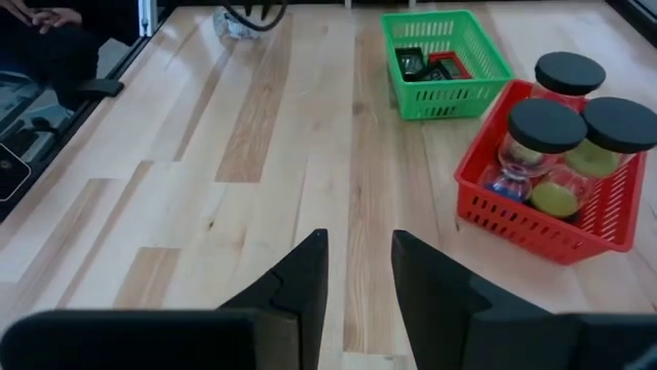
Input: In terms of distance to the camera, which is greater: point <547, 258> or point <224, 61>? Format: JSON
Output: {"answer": "point <224, 61>"}
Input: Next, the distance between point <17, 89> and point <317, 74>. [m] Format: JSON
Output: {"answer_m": 1.354}
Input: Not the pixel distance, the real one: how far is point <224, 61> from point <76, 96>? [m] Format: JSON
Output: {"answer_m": 0.194}
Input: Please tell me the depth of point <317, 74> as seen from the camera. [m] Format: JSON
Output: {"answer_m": 0.438}
